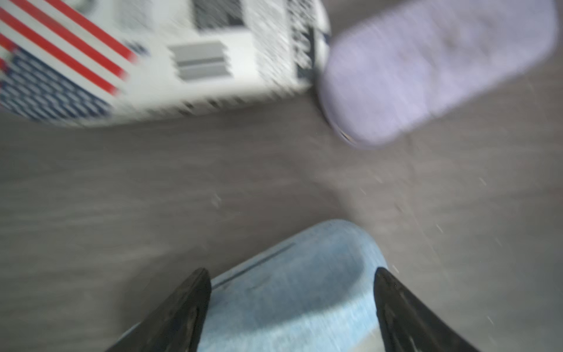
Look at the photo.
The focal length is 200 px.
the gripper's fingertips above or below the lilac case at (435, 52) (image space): Below
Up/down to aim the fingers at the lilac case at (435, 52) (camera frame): Up
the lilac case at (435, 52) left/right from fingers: 0.076 metres right
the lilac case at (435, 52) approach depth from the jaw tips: 0.054 metres
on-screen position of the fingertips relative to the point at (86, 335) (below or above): Above
